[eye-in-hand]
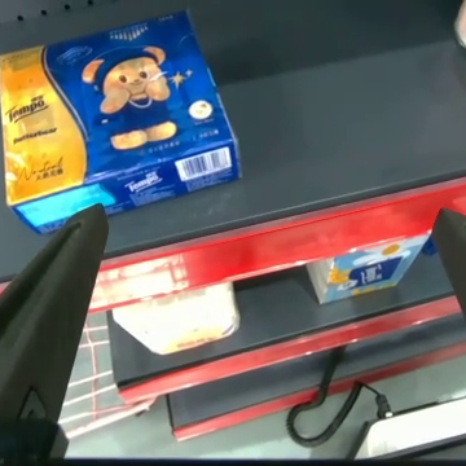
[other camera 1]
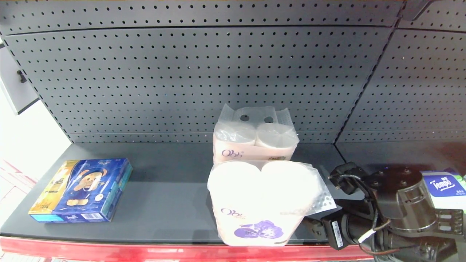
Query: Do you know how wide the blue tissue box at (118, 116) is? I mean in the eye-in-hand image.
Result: 0.157m
